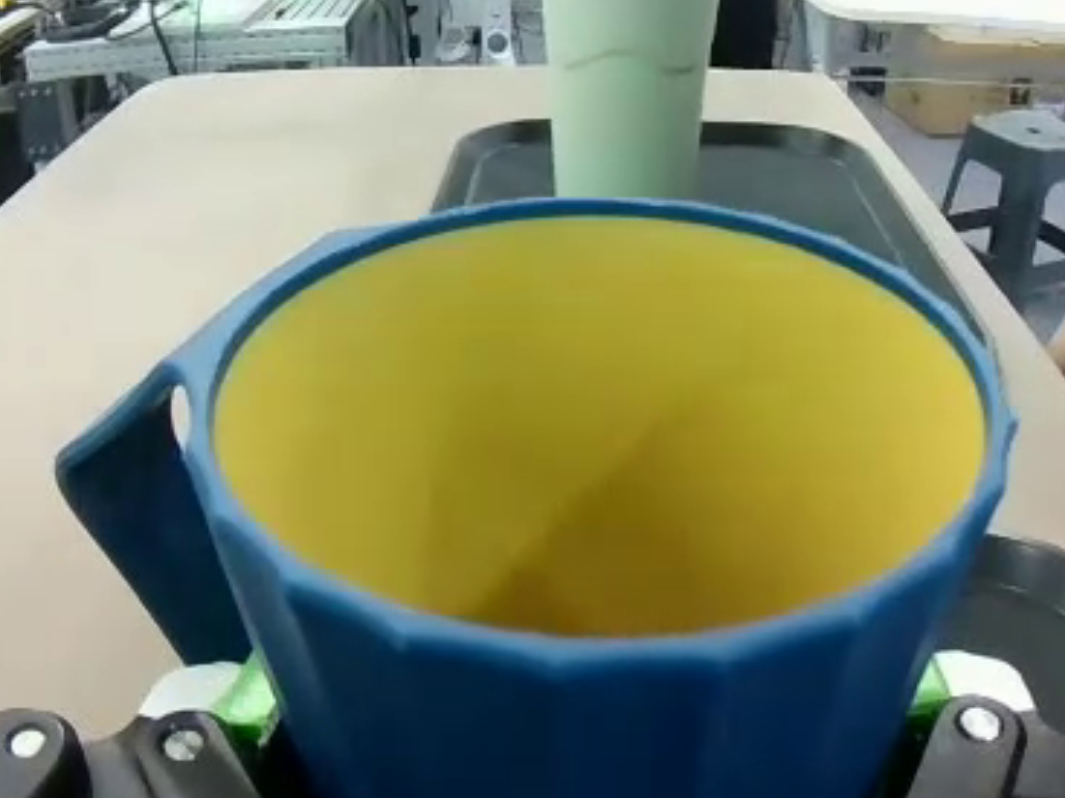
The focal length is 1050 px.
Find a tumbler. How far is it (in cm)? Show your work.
Location: (634, 59)
Opposite edges: (547, 63), (706, 63)
Span in pixels = 706 - 547 = 159 px
Real span ≈ 7.5 cm
Distance = focal length * real span / span in pixels = 1050 * 7.5 / 159 = 49.5 cm
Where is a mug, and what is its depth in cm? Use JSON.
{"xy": [605, 552], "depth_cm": 14.1}
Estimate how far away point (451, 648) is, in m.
0.07
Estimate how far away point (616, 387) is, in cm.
13.1
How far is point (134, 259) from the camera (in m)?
0.54
